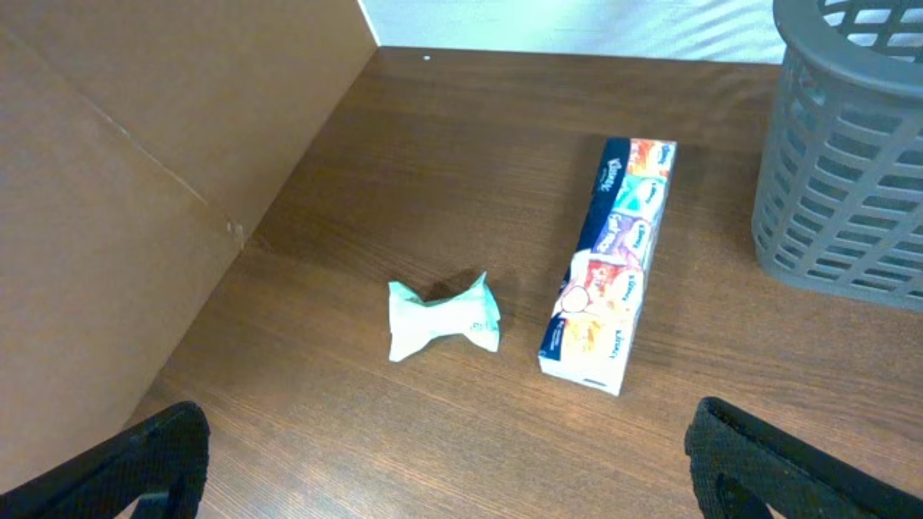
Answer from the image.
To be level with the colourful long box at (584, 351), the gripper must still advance 260 mm.
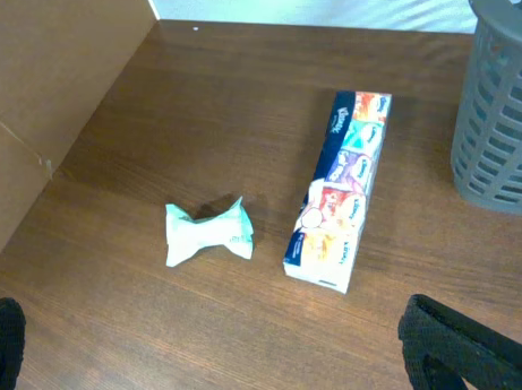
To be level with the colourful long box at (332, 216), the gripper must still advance 296 mm.
